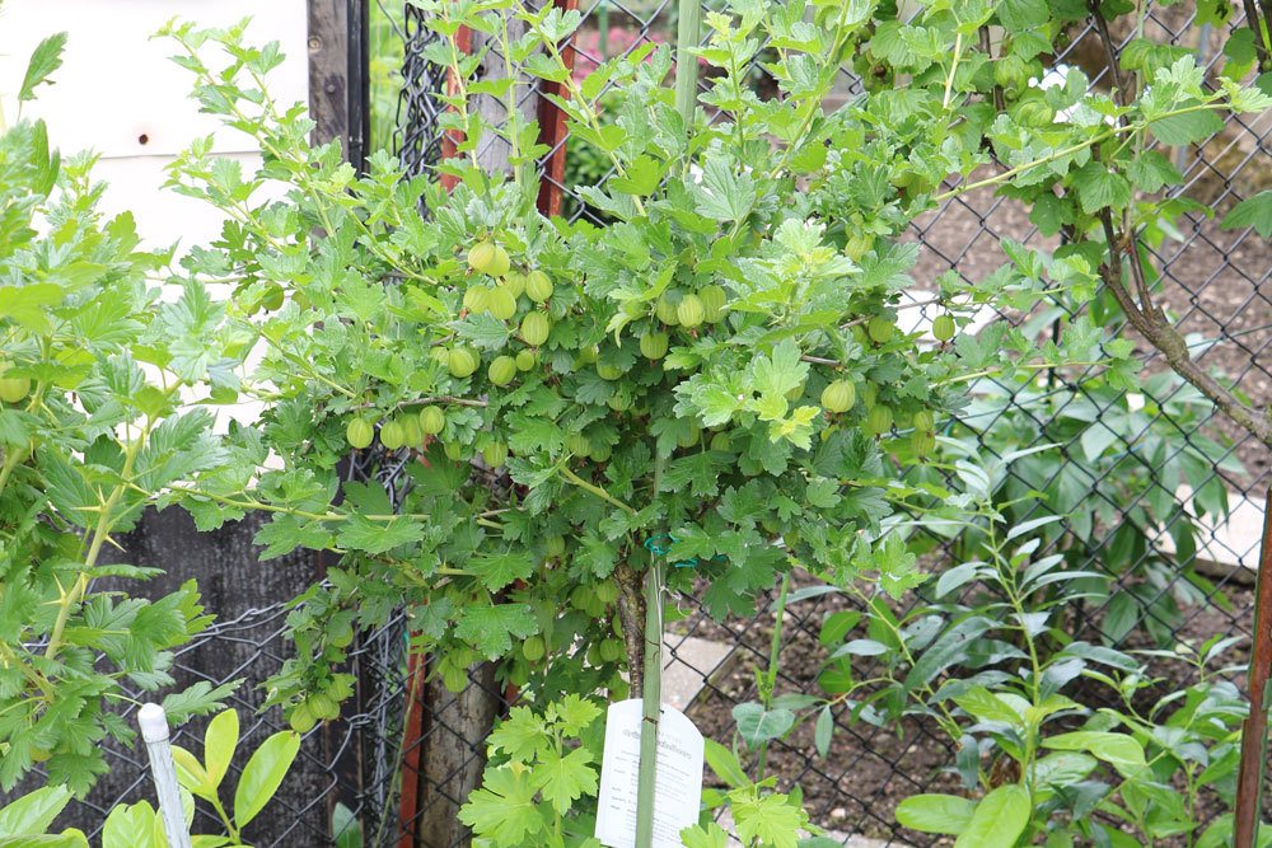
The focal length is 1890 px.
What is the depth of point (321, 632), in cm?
155.3
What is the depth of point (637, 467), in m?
1.412
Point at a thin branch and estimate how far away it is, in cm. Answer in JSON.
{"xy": [990, 54], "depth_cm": 155.7}
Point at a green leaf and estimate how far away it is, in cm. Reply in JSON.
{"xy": [1100, 746], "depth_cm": 181.2}
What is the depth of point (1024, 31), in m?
1.460
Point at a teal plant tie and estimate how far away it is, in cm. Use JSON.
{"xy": [665, 546], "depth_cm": 139.9}
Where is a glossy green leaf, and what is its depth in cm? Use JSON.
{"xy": [263, 774], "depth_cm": 150.9}
